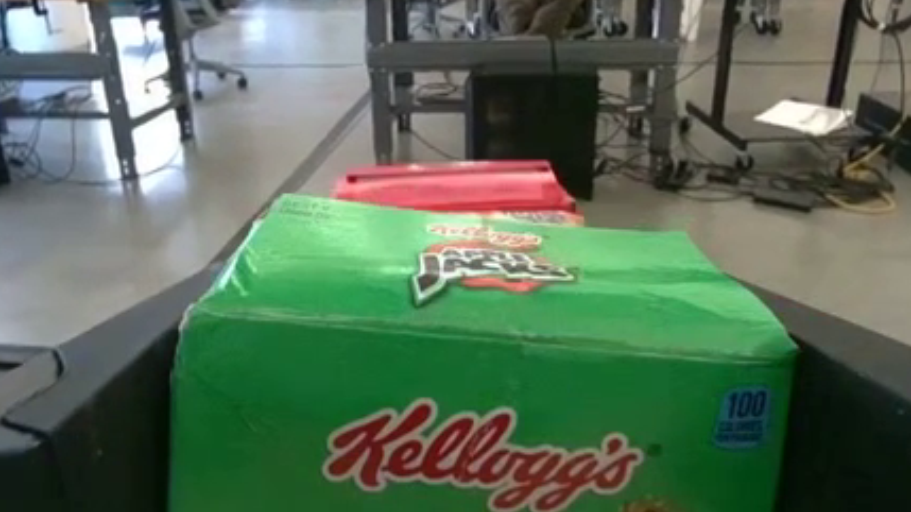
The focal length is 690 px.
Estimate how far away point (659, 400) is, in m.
0.077
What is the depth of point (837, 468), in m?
0.075
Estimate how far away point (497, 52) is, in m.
2.723
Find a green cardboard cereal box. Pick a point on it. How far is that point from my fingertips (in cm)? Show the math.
Where the fingertips would meet: at (467, 294), depth ≈ 11.0 cm
Green cardboard cereal box: at (485, 391), depth ≈ 7.6 cm
Ahead = object depth - fingertip depth = 7.6 - 11.0 = -3.4 cm
Right of the fingertips ≈ -0.1 cm
Down from the fingertips ≈ 0.5 cm
Straight-line distance = √(ahead² + right² + down²) = √((-3.4)² + (-0.1)² + 0.5²) = 3.4 cm
